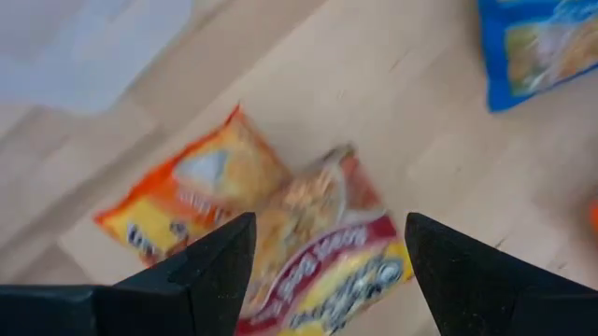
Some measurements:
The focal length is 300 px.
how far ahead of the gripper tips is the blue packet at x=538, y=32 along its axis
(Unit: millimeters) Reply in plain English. Projected onto the approach axis, the distance from the fingertips to the blue packet at x=538, y=32 comes to 147 mm.
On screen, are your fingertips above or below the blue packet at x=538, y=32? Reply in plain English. In the picture, the fingertips are below the blue packet at x=538, y=32.
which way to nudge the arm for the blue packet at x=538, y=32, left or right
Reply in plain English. Compared with the jaws, the blue packet at x=538, y=32 is off to the right.
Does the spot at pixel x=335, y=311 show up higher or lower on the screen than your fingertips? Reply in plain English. The spot at pixel x=335, y=311 is lower in the image.
